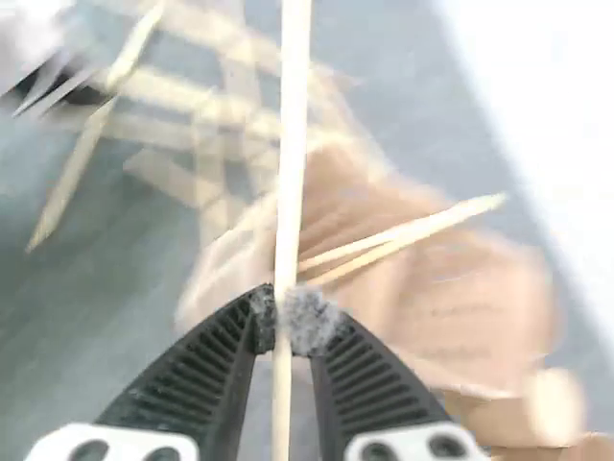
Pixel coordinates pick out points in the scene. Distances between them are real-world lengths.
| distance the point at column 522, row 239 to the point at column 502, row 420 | 0.20 m |
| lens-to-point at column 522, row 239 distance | 0.45 m |
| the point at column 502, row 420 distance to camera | 0.32 m |
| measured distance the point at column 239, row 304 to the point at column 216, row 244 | 0.20 m |
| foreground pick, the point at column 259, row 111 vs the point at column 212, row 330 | the point at column 212, row 330 |
